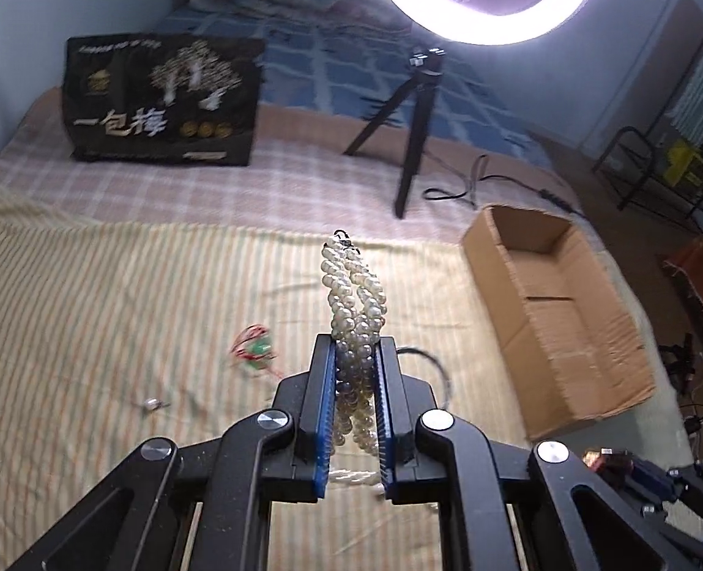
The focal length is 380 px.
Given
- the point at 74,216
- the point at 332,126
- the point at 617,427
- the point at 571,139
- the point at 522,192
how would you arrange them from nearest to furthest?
the point at 74,216 < the point at 617,427 < the point at 332,126 < the point at 522,192 < the point at 571,139

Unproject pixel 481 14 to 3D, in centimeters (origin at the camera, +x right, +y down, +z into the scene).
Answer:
(13.7, -27.8, 30.1)

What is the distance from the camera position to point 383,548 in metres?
0.224

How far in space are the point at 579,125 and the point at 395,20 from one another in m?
1.489

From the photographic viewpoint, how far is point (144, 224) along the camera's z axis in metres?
0.318

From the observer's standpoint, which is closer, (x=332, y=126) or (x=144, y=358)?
(x=144, y=358)

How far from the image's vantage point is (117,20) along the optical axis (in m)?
0.523

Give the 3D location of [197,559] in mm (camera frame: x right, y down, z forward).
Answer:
(-23, 42, 43)

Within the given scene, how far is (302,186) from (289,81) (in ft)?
1.079

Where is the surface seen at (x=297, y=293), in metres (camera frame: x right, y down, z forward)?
(-0.048, 0.008, 0.334)

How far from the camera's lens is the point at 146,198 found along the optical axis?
34.5 cm

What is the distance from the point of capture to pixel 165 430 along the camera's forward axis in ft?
0.757

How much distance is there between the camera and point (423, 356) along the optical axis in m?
0.333

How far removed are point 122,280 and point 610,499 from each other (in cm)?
34.2

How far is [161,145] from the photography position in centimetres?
36.4

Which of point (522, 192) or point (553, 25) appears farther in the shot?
point (522, 192)

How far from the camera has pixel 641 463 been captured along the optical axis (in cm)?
16.6

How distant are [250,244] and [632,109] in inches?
95.84

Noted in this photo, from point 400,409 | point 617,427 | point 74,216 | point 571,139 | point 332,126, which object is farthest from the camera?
point 571,139

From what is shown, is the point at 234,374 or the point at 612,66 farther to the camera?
the point at 612,66

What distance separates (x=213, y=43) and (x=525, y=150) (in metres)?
0.707

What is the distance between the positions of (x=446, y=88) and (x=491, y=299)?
73.2 cm

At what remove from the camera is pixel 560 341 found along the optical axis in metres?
0.388
